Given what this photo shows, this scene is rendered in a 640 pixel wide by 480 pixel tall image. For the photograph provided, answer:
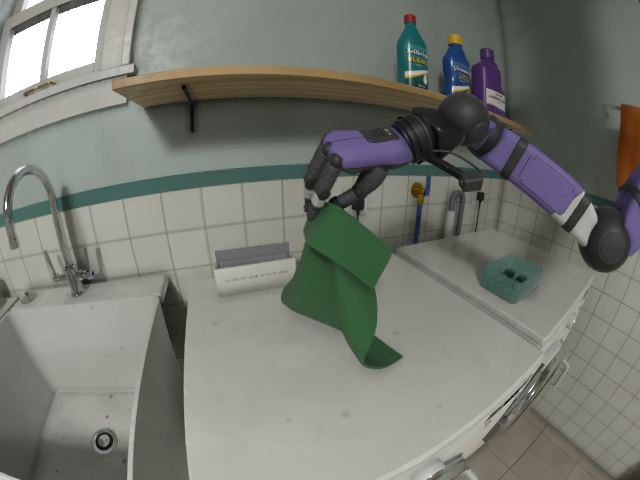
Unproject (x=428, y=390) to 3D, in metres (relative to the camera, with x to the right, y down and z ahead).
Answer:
(0.159, 0.221, 0.317)

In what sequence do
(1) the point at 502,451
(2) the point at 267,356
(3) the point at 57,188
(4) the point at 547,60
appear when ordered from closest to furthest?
(2) the point at 267,356
(3) the point at 57,188
(4) the point at 547,60
(1) the point at 502,451

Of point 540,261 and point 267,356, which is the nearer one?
point 267,356

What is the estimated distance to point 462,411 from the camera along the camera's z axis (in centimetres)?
27.1

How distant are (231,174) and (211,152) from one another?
77mm

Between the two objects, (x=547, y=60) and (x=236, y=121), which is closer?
(x=236, y=121)

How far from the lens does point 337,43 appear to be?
0.595m

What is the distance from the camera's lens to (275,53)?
0.552m

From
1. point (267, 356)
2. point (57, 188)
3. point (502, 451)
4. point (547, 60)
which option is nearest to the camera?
point (267, 356)

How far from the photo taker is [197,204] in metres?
0.614

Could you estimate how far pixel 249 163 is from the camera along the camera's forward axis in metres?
0.633

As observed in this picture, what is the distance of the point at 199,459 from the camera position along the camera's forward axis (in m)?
0.210

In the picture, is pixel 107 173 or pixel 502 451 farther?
pixel 502 451

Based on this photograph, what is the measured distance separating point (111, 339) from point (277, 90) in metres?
0.754

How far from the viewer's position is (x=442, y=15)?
0.662 m

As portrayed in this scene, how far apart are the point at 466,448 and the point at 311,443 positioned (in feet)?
1.378

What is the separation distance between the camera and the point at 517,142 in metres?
0.275

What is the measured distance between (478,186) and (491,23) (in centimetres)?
127.1

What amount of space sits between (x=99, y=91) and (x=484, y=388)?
0.992m

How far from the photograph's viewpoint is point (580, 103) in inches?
22.54

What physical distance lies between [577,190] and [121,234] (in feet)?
3.057

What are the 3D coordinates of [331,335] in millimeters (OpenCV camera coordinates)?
(21, 172, 448)

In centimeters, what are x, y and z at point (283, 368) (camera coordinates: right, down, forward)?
(-5.7, 20.0, 37.2)
